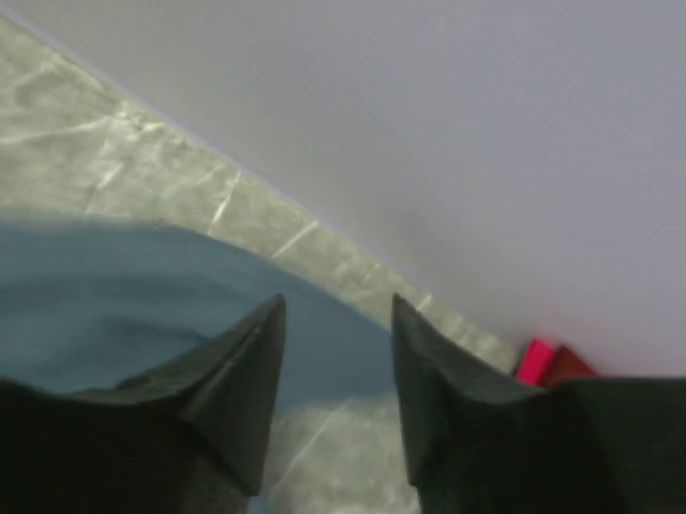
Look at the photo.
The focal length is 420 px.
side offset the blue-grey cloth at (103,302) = 20.6 cm to the left
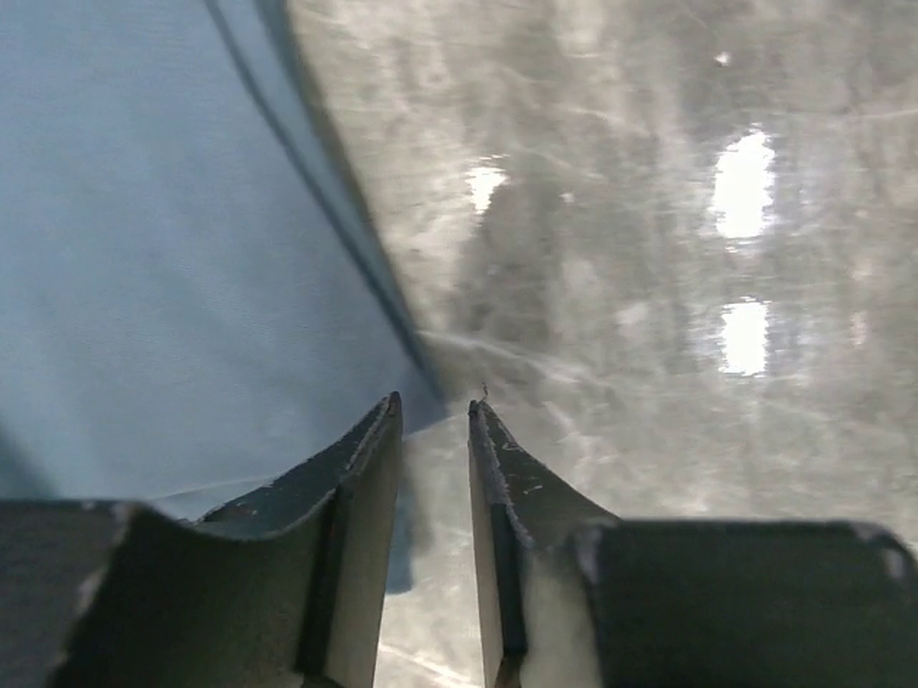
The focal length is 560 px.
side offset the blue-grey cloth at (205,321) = 7.4 cm to the left
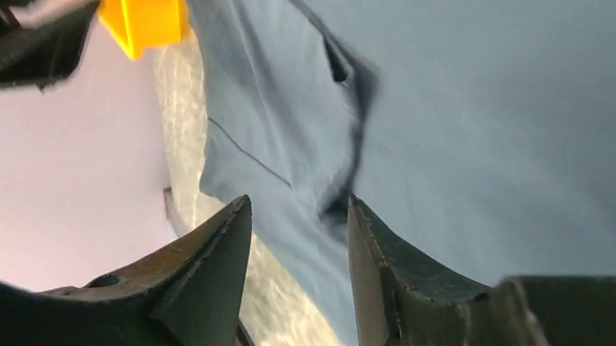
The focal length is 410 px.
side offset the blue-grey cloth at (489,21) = 6.9 cm to the right
